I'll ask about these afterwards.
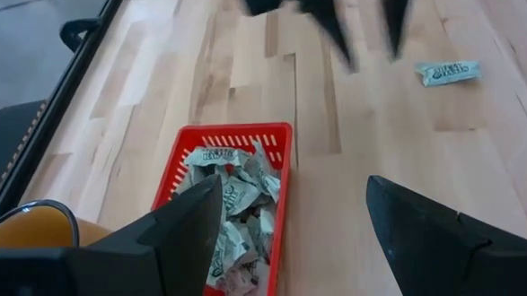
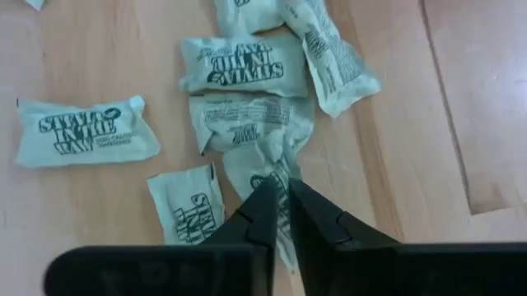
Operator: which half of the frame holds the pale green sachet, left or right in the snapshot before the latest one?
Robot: Right.
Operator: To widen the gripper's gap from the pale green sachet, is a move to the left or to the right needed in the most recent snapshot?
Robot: Right.
